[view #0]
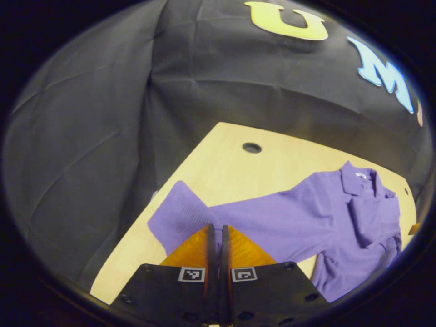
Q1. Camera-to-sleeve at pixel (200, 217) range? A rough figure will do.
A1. 6 inches

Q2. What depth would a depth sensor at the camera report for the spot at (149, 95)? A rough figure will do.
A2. 24 inches

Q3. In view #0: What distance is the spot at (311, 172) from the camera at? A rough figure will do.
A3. 13 inches

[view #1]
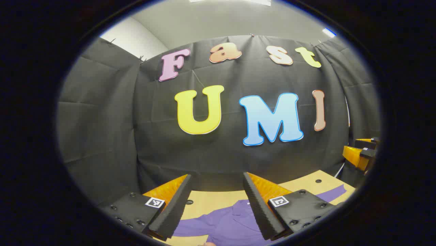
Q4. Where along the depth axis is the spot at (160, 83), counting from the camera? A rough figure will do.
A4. 19 inches

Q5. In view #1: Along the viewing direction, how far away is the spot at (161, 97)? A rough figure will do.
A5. 19 inches

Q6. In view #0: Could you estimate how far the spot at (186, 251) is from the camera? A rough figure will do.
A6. 3 inches

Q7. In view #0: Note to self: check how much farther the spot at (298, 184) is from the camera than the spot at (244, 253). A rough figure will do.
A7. 7 inches

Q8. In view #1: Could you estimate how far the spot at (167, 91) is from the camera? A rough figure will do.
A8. 19 inches

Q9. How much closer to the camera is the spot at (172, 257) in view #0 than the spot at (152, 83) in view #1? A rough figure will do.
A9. 16 inches

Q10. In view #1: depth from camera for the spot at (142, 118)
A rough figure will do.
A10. 19 inches

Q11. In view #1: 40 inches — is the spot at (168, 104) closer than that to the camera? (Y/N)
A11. Y

